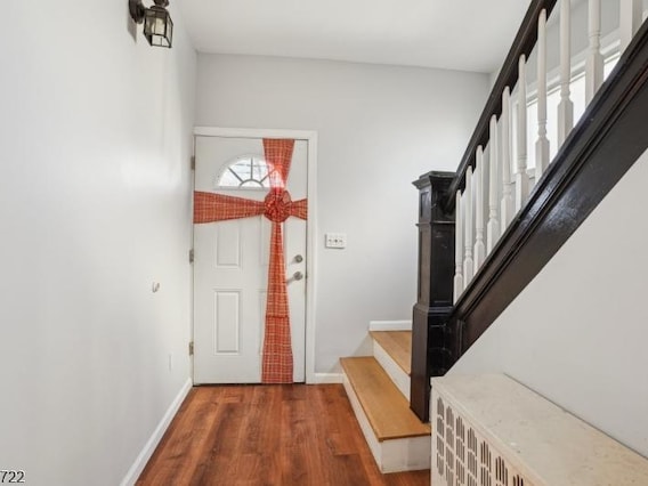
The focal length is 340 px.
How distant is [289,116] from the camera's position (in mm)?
2748

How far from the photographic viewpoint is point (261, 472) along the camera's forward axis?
171cm

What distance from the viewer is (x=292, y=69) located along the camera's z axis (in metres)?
2.74

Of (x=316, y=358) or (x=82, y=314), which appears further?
(x=316, y=358)

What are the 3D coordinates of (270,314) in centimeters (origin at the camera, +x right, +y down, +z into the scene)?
(-41, 56, 269)

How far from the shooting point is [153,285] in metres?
1.89

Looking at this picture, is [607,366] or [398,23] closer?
[607,366]

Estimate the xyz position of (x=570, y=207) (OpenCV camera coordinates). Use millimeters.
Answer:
(759, -110, 1049)

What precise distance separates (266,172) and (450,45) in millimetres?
1671

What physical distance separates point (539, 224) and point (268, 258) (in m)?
1.95

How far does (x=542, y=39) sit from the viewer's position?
3.77ft

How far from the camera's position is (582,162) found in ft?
3.28

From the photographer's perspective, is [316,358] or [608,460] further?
[316,358]

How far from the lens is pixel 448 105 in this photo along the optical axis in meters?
2.89

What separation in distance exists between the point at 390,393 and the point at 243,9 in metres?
2.57

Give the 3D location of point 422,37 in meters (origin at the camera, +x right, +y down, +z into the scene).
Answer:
(0.70, -1.47, 2.45)

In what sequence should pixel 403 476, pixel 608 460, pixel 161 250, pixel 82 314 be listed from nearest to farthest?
pixel 608 460, pixel 82 314, pixel 403 476, pixel 161 250

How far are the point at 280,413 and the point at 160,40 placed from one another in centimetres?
229

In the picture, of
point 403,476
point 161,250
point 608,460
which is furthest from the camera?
point 161,250

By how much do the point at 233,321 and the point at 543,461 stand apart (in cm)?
227

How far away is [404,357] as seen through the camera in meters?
2.22

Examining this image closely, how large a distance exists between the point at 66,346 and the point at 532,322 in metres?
1.55

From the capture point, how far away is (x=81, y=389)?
1.22 metres
